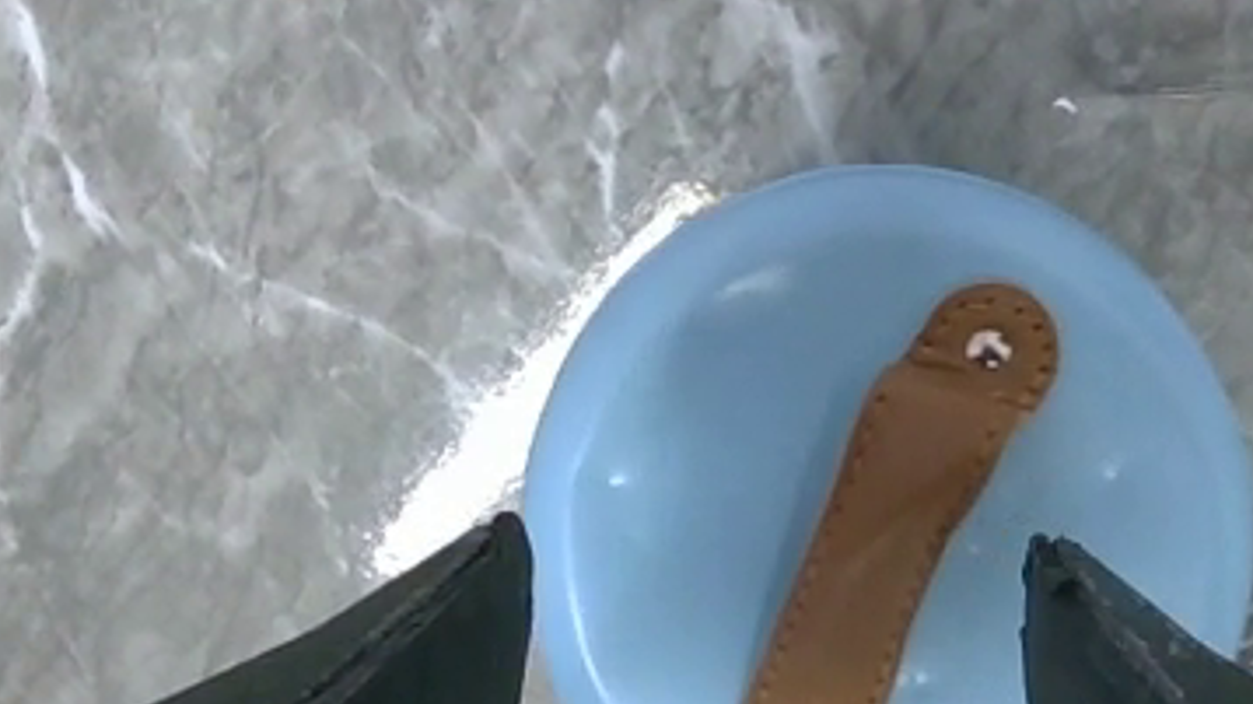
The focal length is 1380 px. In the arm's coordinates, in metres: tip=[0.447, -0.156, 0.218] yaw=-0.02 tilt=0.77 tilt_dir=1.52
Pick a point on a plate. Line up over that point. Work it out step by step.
Plate: at (712, 387)
Going straight down, the gripper lands at: (781, 495)
Offset right in the image ≈ -0.009 m
Offset up in the image ≈ 0.015 m
Image right, in the arm's axes = (cos(yaw), sin(yaw)) = (cos(-0.02), sin(-0.02)) = (1.000, -0.020)
Image up, in the arm's axes = (-sin(yaw), cos(yaw)) = (0.020, 1.000)
Move = offset right * image right + offset up * image up = -0.009 * (1.000, -0.020) + 0.015 * (0.020, 1.000) = (-0.009, 0.015) m
Target = tip + move = (0.447, -0.156) + (-0.009, 0.015) = (0.438, -0.141) m
Distance to move = sqrt((-0.009)^2 + 0.015^2) = 0.017 m
Lined up to begin with (within 0.02 m)? 0.017 < 0.02, so yes
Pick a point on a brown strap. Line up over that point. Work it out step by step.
Brown strap: at (939, 422)
Going straight down, the gripper lands at: (781, 495)
Offset right in the image ≈ 0.021 m
Offset up in the image ≈ 0.011 m
Image right, in the arm's axes = (cos(yaw), sin(yaw)) = (cos(-0.02), sin(-0.02)) = (1.000, -0.020)
Image up, in the arm's axes = (-sin(yaw), cos(yaw)) = (0.020, 1.000)
Move = offset right * image right + offset up * image up = 0.021 * (1.000, -0.020) + 0.011 * (0.020, 1.000) = (0.021, 0.011) m
Target = tip + move = (0.447, -0.156) + (0.021, 0.011) = (0.468, -0.145) m
Distance to move = sqrt(0.021^2 + 0.011^2) = 0.024 m
Lined up to begin with (within 0.02 m)? 0.024 >= 0.02, so no
